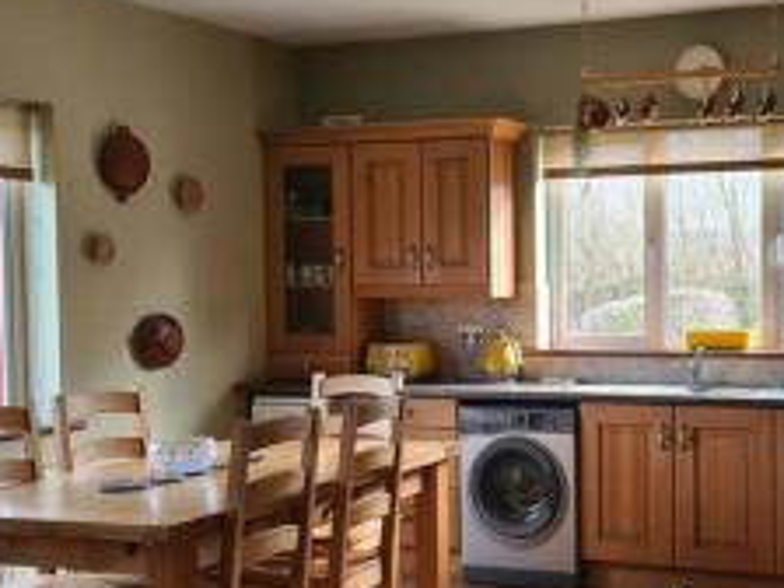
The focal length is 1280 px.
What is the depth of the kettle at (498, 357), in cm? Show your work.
Endpoints: (501, 328), (501, 380)
Physical span ≈ 24.6 cm
Span in pixels = 380 - 328 = 52 px
Depth = focal length * physical span / span in pixels = 1280 * 24.6 / 52 = 605.5 cm
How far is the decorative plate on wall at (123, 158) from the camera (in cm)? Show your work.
Endpoints: (122, 124), (122, 202)
Physical span ≈ 32.9 cm
Span in pixels = 202 - 124 = 78 px
Depth = focal length * physical span / span in pixels = 1280 * 32.9 / 78 = 539.9 cm
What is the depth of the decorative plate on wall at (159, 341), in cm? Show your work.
Endpoints: (156, 312), (156, 371)
Physical span ≈ 26.0 cm
Span in pixels = 371 - 312 = 59 px
Depth = focal length * physical span / span in pixels = 1280 * 26.0 / 59 = 564.1 cm
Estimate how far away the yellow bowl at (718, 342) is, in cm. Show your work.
Endpoints: (684, 340), (751, 340)
Physical span ≈ 30.3 cm
Span in pixels = 751 - 684 = 67 px
Depth = focal length * physical span / span in pixels = 1280 * 30.3 / 67 = 578.9 cm
